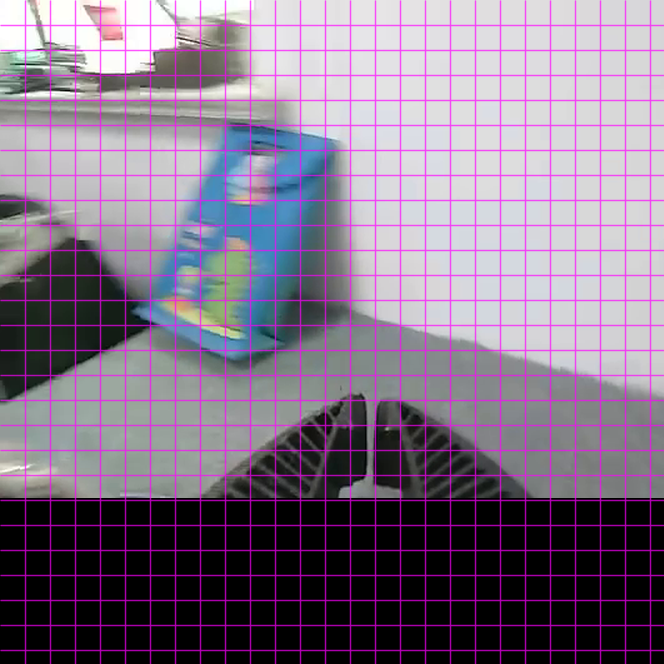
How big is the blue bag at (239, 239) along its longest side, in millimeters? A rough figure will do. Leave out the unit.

261

